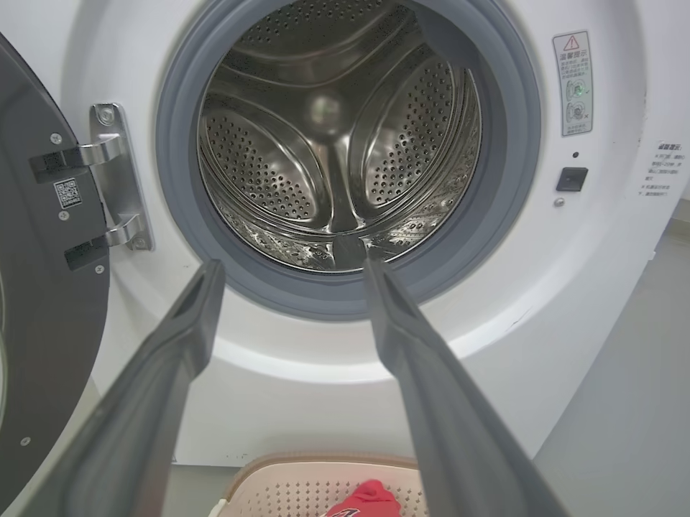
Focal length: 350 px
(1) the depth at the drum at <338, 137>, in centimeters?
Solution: Approximately 69.3 centimeters.
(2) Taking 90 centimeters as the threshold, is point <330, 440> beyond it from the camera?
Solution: No.
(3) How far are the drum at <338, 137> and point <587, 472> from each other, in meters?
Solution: Roughly 0.708 meters in a straight line.
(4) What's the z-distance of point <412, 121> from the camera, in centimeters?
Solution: It's roughly 70.0 centimeters from the lens.
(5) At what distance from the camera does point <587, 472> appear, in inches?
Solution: Its depth is about 23.7 inches.
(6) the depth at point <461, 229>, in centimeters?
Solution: Roughly 39.4 centimeters from the viewpoint.
